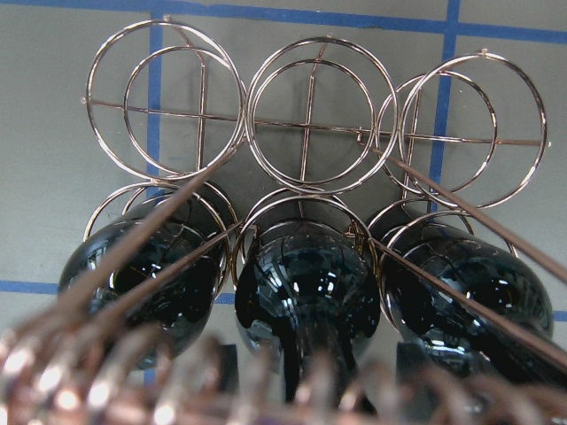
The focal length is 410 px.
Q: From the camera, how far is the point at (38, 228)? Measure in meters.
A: Roughly 0.348 meters
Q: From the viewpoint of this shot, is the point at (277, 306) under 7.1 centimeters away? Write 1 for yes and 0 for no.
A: 0
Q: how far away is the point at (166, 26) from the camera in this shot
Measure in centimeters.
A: Roughly 32.5 centimeters
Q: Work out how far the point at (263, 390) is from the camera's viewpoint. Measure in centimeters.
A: Roughly 12.9 centimeters
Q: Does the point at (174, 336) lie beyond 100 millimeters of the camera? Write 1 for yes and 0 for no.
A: 1
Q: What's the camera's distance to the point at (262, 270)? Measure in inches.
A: Roughly 7.3 inches
